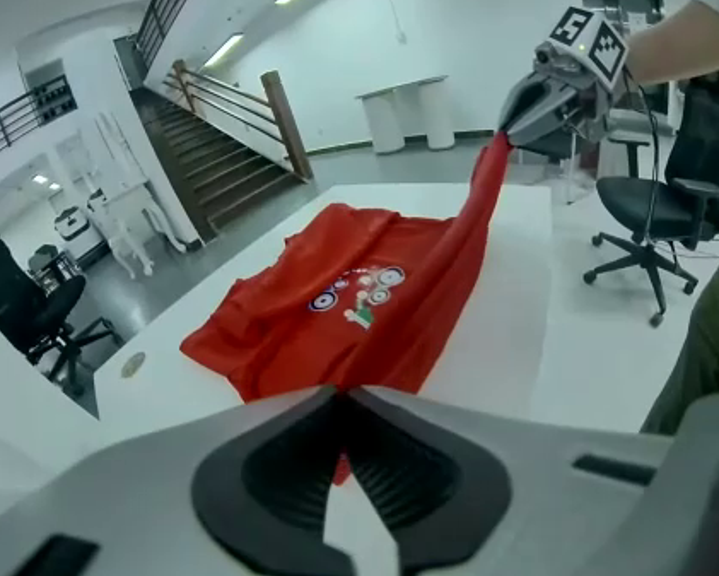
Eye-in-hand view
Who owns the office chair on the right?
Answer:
Can't tell from the photo.
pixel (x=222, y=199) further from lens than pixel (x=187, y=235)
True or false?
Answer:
True.
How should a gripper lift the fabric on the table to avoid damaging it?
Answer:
Pinch it gently by an edge and lift slowly so it doesn't stretch or tear.
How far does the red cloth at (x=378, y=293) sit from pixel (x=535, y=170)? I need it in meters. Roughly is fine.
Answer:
2.9 metres.
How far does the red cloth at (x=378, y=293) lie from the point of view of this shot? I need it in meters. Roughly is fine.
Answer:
0.3 metres.
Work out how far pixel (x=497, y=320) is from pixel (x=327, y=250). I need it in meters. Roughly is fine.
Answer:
0.3 metres.
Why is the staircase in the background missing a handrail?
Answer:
It isn't missing one; the staircase has a railing with brown posts.
